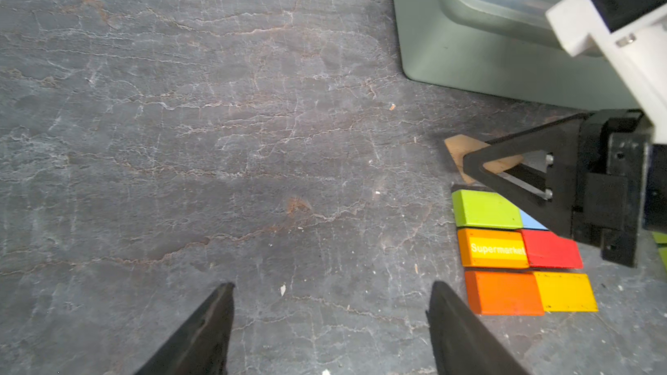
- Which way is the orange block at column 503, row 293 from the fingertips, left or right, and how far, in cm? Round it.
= 14 to the right
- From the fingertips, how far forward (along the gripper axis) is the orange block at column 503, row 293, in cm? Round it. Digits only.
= 9
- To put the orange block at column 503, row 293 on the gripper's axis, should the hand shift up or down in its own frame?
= down
